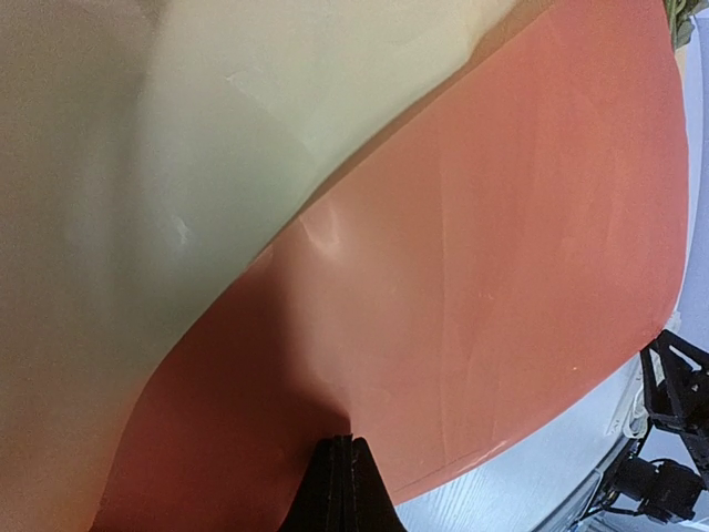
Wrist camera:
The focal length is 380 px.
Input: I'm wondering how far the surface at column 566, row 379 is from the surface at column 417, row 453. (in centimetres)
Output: About 10.9cm.
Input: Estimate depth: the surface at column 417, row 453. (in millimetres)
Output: Estimated at 116mm.
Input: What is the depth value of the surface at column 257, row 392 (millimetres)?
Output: Its depth is about 79mm.
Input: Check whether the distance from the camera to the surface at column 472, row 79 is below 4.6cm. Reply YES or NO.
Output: NO
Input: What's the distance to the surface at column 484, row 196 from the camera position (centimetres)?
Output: 10.0cm or so.
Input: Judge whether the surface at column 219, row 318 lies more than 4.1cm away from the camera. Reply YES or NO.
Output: YES
